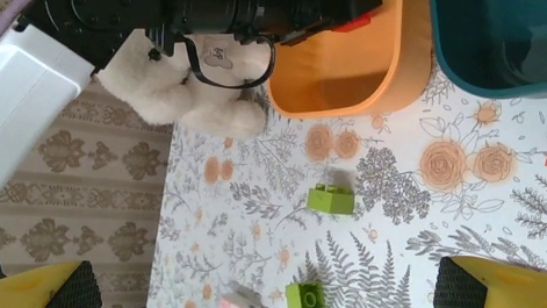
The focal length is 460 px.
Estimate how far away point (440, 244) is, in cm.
35.6
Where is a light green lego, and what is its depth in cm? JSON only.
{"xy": [330, 199], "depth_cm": 41.5}
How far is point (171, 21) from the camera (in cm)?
31.7
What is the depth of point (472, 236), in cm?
33.8
